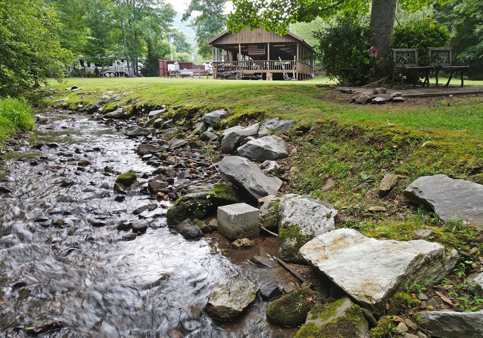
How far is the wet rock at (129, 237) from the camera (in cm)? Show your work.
Edges: (120, 238), (137, 235)
Actual size ~ 24.4 cm
Apparent size = sqrt((137 - 120)**2 + (238 - 235)**2) = 17 px
Focal length ~ 310 px
Depth = focal length * actual size / apparent size = 310 * 24.4 / 17 = 444.9 cm
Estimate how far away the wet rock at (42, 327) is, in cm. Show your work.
Edges: (25, 332), (66, 324)
Actual size ~ 38.0 cm
Apparent size = sqrt((66 - 25)**2 + (332 - 324)**2) = 42 px
Depth = focal length * actual size / apparent size = 310 * 38.0 / 42 = 280.5 cm
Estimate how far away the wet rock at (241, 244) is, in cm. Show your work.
Edges: (229, 243), (255, 243)
Actual size ~ 36.4 cm
Apparent size = 255 - 229 = 26 px
Depth = focal length * actual size / apparent size = 310 * 36.4 / 26 = 434.0 cm
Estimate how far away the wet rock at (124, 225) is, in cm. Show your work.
Edges: (116, 226), (131, 226)
Actual size ~ 22.6 cm
Apparent size = 131 - 116 = 15 px
Depth = focal length * actual size / apparent size = 310 * 22.6 / 15 = 467.1 cm
